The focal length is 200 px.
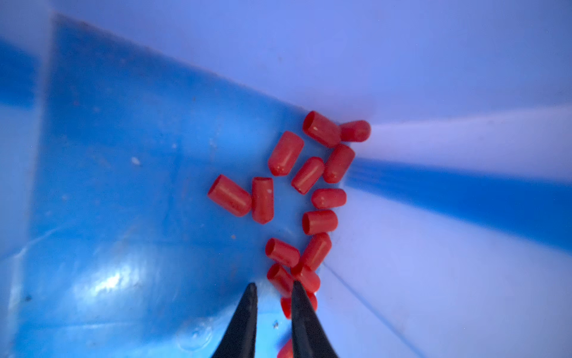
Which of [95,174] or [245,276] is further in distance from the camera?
[245,276]

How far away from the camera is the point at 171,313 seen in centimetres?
8.8

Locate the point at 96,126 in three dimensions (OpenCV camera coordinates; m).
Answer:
(-0.061, -0.016, 0.067)

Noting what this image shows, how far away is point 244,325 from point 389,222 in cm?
6.8

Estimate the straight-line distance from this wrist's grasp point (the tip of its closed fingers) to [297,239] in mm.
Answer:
25

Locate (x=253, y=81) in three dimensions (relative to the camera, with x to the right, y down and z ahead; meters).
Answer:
(-0.009, -0.036, 0.081)

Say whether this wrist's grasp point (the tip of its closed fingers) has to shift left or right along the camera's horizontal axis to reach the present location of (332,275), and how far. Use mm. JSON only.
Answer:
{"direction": "right", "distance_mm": 29}

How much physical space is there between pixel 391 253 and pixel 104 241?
112mm

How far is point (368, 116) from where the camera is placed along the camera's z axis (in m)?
0.087

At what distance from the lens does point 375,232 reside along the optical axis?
0.290 feet

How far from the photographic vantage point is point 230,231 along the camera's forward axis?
9.2 cm

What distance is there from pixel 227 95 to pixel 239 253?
0.217ft

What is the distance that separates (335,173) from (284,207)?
0.098 feet

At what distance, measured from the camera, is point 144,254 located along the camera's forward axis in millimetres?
81

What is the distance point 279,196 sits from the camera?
3.85 inches

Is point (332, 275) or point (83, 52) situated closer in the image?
point (83, 52)

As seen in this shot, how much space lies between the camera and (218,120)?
0.082 meters

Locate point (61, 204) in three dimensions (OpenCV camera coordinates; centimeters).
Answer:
(-7.3, 0.8, 6.8)

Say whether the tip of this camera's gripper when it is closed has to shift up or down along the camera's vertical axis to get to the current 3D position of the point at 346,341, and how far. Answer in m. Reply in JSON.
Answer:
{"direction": "down", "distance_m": 0.019}

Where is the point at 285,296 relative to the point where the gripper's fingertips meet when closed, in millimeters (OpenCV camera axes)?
(4, 6, 8)

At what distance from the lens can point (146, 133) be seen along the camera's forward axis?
73 millimetres

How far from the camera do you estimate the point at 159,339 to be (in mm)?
88

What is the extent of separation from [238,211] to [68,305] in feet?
0.227

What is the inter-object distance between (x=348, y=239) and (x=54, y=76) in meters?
0.125
